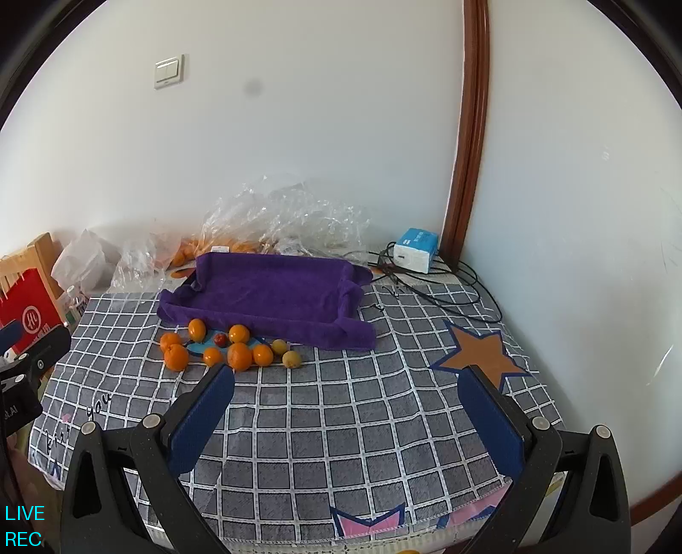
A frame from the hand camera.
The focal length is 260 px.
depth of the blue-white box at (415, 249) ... 59 centimeters
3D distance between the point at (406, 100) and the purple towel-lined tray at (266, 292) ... 58 centimeters
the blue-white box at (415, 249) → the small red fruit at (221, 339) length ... 45 centimeters
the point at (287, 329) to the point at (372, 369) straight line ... 14 centimeters
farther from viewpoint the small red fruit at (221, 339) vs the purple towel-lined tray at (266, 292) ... The purple towel-lined tray
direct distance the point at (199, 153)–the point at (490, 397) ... 74 centimeters
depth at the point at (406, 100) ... 53 centimeters
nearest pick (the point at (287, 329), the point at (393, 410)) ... The point at (393, 410)
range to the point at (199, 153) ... 53 centimeters
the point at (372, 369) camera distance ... 37 centimeters
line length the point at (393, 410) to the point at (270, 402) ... 16 centimeters
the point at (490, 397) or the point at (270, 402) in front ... The point at (490, 397)
